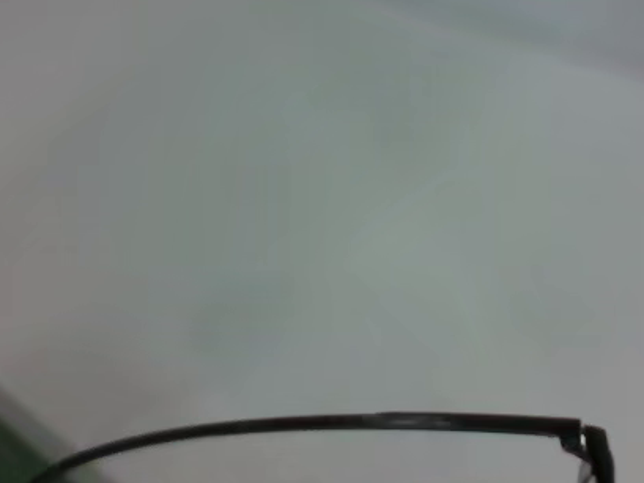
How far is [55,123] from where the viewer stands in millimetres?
572

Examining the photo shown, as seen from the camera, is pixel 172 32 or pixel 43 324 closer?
pixel 43 324

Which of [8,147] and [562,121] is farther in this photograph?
[8,147]

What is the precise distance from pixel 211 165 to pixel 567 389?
0.755 ft

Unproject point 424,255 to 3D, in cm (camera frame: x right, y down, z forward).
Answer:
(4.6, 0.6, 42.9)

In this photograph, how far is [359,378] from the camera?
39.6 cm

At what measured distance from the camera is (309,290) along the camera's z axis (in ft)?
1.424

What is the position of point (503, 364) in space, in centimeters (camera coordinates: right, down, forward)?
(7.3, 5.0, 38.2)

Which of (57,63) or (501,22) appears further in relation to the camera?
(57,63)

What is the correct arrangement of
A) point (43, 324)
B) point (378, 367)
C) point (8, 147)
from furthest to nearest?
point (8, 147) → point (43, 324) → point (378, 367)

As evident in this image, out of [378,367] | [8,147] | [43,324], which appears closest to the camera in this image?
[378,367]

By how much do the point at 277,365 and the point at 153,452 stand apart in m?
0.062

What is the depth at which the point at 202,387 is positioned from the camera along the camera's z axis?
16.32 inches

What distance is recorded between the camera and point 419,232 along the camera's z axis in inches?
17.26

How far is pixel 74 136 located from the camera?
1.832 feet

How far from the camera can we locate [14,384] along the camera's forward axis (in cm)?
44.4

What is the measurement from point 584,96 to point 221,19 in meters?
0.240

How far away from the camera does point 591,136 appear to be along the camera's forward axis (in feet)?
1.470

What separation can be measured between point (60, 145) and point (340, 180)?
18.0cm

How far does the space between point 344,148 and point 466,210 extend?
8.2 centimetres

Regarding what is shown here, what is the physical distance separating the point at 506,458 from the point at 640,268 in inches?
4.04

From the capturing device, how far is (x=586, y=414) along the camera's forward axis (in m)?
0.358

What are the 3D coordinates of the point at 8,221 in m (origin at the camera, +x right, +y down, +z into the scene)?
(-0.169, -0.011, 0.527)
